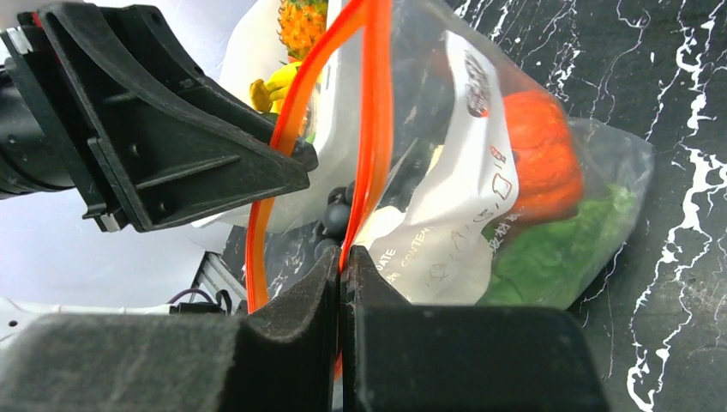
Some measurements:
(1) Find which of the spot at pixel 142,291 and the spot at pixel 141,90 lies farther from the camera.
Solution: spot at pixel 142,291
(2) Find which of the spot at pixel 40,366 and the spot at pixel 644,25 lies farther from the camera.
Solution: spot at pixel 644,25
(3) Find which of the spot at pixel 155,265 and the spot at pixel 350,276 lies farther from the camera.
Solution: spot at pixel 155,265
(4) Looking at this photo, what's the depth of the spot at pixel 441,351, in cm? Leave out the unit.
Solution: 3
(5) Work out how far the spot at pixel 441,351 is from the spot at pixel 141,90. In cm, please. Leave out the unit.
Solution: 17
